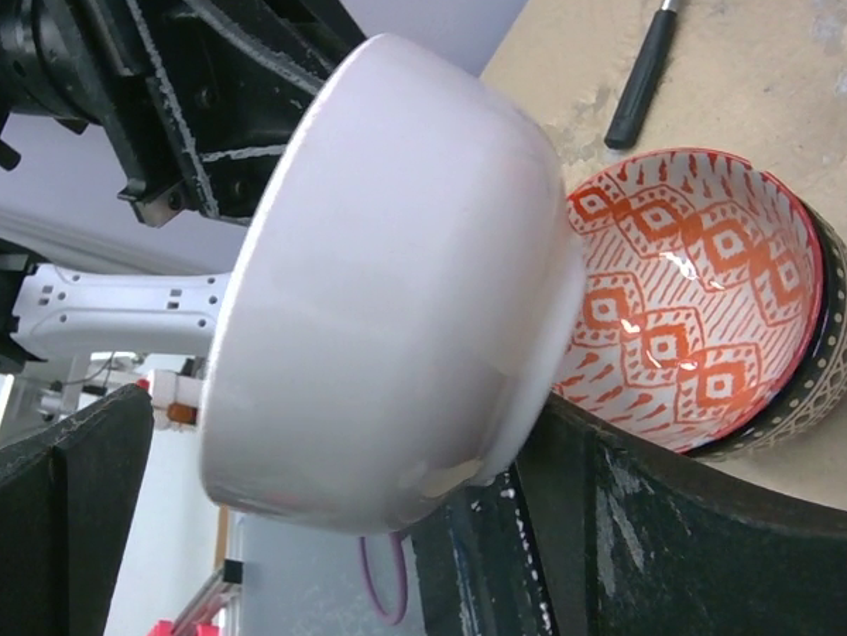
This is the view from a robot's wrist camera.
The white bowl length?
8.4 cm

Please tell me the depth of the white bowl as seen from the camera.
9.3 cm

